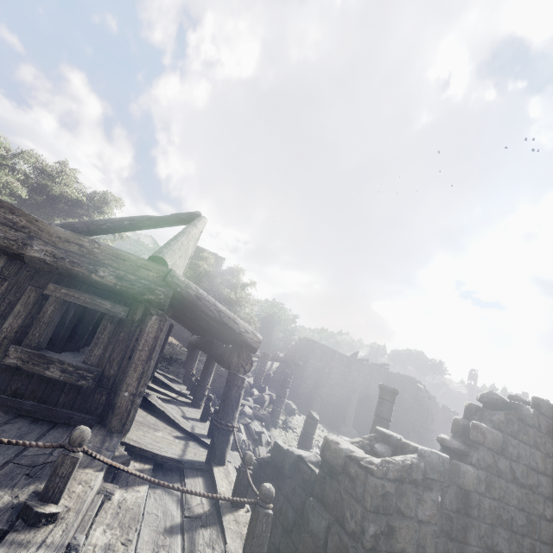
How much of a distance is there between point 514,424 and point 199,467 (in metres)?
6.63

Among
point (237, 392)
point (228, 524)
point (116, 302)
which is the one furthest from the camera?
point (237, 392)

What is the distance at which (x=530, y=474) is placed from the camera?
588 centimetres

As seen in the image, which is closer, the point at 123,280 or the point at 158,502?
the point at 158,502

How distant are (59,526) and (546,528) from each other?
888 cm

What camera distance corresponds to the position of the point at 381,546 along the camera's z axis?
12.6 ft

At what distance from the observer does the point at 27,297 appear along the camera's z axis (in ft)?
15.6

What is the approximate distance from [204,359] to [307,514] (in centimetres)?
1494

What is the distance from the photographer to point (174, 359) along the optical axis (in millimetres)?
15742

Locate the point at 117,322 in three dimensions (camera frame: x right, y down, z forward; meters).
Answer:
(-2.95, 0.86, 5.12)

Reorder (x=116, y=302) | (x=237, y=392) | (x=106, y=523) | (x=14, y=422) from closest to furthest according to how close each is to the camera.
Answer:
(x=106, y=523) → (x=14, y=422) → (x=116, y=302) → (x=237, y=392)

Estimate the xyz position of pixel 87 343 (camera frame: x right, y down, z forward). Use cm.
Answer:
(-852, 302, 1248)

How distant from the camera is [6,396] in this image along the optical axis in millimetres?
4352

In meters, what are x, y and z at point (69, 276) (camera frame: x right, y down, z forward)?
(-3.75, -0.01, 5.01)

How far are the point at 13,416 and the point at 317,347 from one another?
23632 millimetres

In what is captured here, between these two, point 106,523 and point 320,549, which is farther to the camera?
point 320,549

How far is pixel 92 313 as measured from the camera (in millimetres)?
10562

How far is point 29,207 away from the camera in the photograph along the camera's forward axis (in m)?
17.4

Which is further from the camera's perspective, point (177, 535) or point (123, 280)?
point (123, 280)

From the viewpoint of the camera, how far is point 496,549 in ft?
16.9

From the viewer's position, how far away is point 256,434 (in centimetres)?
1112

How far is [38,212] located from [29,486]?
64.8ft

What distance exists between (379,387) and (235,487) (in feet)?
18.9
